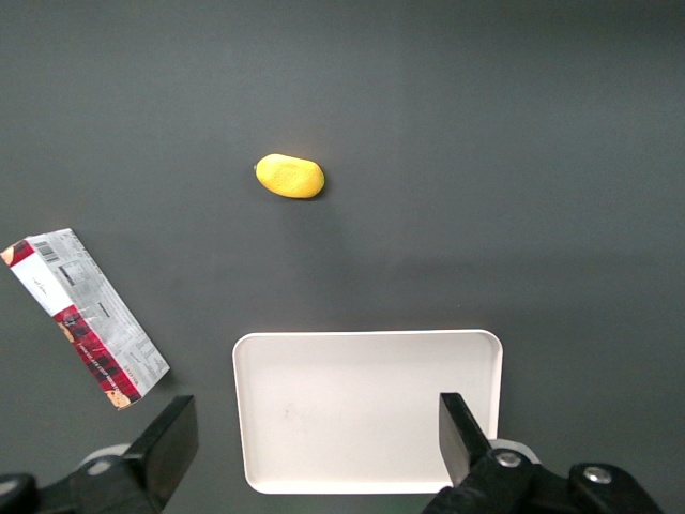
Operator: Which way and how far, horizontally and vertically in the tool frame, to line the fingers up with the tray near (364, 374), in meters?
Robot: right: 0.041 meters / down: 0.176 meters
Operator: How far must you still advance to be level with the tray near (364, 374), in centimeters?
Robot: ~40.5 centimeters
